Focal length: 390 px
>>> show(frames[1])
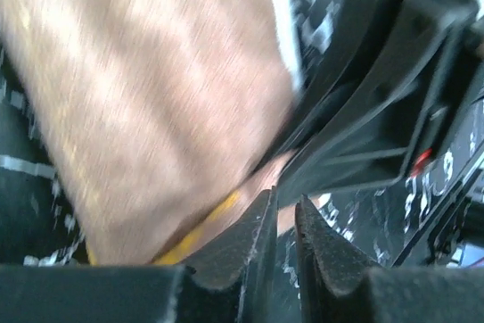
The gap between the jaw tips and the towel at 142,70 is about 0.07 m.
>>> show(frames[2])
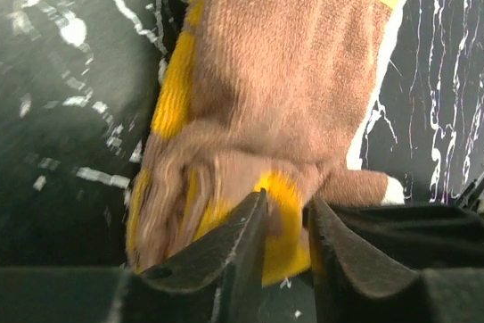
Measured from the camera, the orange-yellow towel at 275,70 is 0.14 m away.
